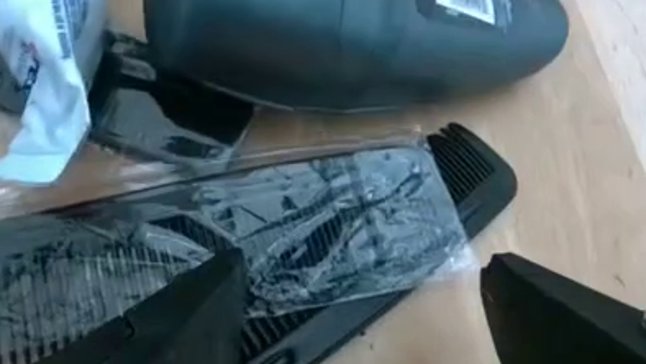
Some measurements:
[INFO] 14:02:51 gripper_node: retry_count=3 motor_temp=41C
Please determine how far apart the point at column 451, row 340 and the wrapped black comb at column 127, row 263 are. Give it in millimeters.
approximately 71 millimeters
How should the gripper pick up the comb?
Close the jaws gently across its narrow width, gripping the solid body through the loose plastic rather than just the wrapping.
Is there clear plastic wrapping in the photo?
Yes, there is clear plastic wrapping in the middle of the photo.
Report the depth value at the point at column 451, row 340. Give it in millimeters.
approximately 118 millimeters
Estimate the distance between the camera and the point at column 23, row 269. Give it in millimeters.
approximately 102 millimeters
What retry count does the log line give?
The retry count is 3.
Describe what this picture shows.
A black comb partly covered in clear plastic lies on a light wooden surface between two dark gripper jaws, with a dark rounded object and a white wrapper with printing behind it.
